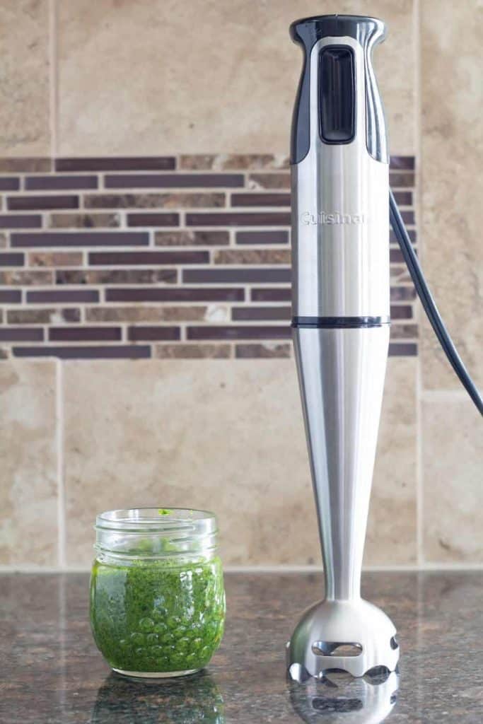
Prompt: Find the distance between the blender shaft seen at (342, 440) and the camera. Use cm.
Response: 90.0 centimetres

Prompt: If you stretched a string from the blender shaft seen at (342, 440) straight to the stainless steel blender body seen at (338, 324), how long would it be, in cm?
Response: 6.6 centimetres

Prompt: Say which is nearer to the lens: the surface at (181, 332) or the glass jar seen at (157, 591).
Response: The glass jar seen at (157, 591)

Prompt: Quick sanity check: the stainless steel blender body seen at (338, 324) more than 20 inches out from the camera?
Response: Yes

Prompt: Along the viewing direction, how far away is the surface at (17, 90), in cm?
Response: 122.4 centimetres

